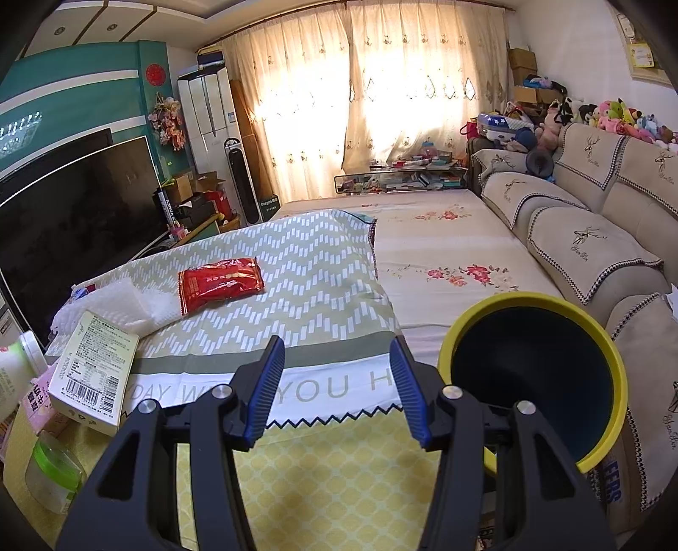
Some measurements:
Q1. What's the z-distance of the red snack packet at column 219, row 281 from the camera?
A1. 11.3 inches

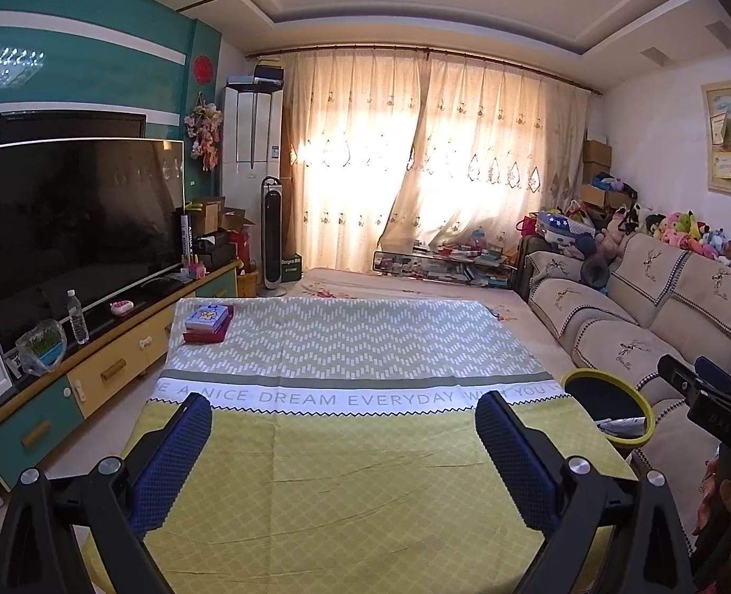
Q2. What's the z-distance of the bottle at column 78, row 319 from the camera?
A2. 39.1 inches

